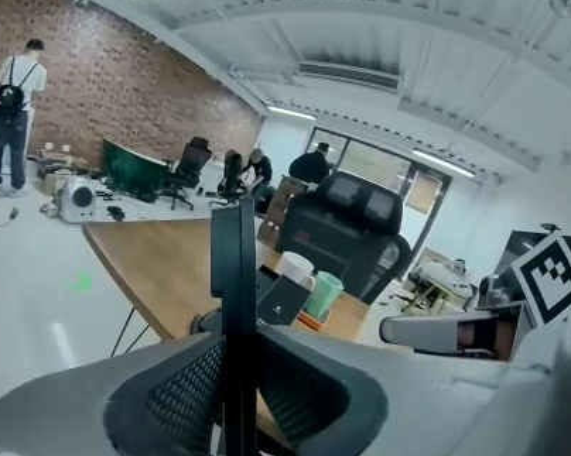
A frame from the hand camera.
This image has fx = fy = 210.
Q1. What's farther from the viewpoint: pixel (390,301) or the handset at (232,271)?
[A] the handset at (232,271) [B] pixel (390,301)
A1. B

